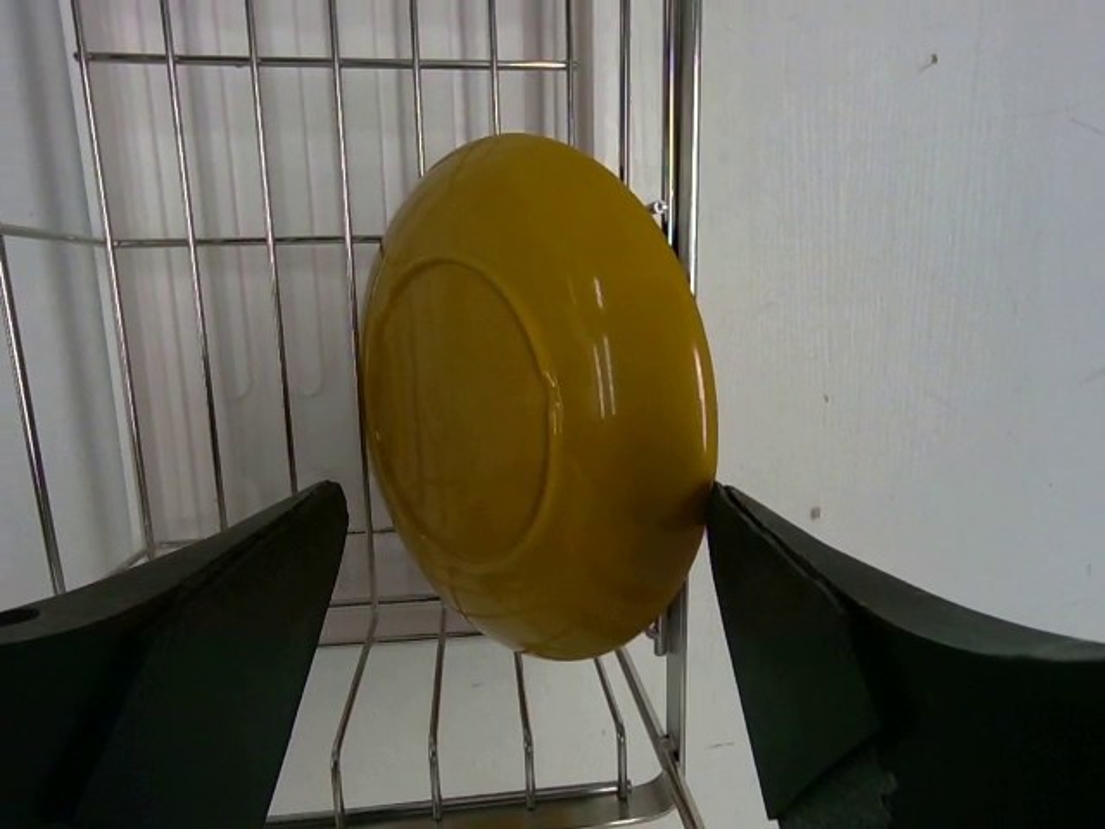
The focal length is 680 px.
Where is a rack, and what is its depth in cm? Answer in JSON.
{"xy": [377, 617], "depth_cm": 29.3}
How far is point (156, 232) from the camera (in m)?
0.260
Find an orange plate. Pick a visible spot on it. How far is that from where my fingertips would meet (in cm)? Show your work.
Where the fingertips would meet: pixel (524, 500), depth ≈ 14.9 cm
Orange plate: pixel (539, 379), depth ≈ 15.6 cm
Forward = object depth - fingertip depth = 15.6 - 14.9 = 0.7 cm
Right of the fingertips ≈ 0.3 cm
Down from the fingertips ≈ -2.7 cm
Total distance = √(forward² + right² + down²) = √(0.7² + 0.3² + (-2.7)²) = 2.8 cm
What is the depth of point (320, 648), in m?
0.306
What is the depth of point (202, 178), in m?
0.257
